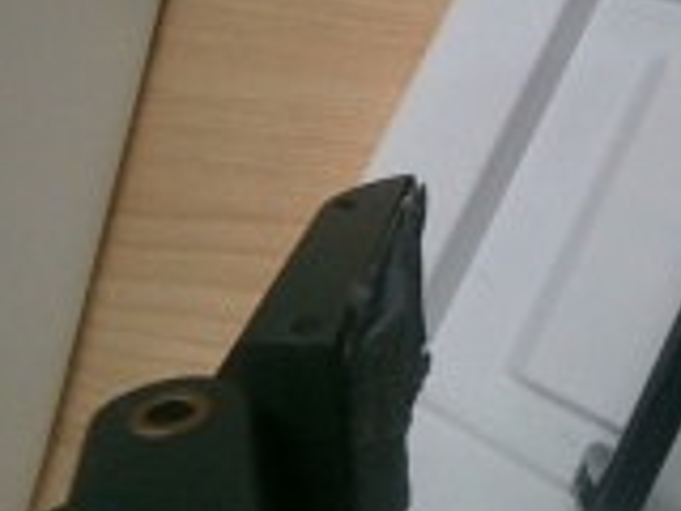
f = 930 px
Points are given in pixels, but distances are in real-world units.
how far away is the point at column 14, row 108 from the point at column 100, row 278
Roughly is fine. Reply in plain English. It comes to 6 cm.
how far away is the point at column 419, row 436 from the point at column 589, row 261
Roughly is fine. Reply in plain English. It comes to 5 cm.
how far away is the point at column 329, row 125 from the point at column 568, row 385
Roughly is fine. Reply in plain English. It comes to 13 cm.
Work out whether the point at column 257, row 398 or the point at column 100, row 278 is the more distant one. Reply in plain English. The point at column 100, row 278 is further.
Which one is farther, camera-wise: the point at column 329, row 125 or the point at column 589, row 261? Reply in plain English. the point at column 329, row 125
